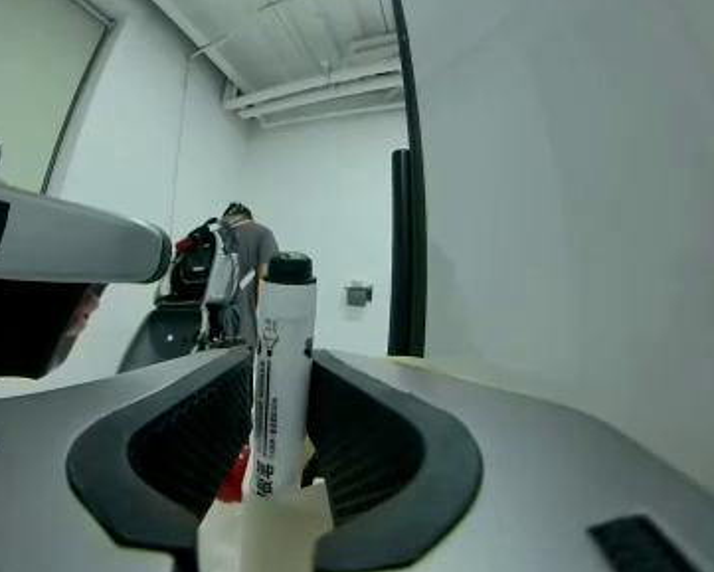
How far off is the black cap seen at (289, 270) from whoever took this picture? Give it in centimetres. 9.1 cm
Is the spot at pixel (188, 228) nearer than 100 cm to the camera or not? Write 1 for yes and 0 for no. 0
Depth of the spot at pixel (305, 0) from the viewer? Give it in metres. 1.338 m
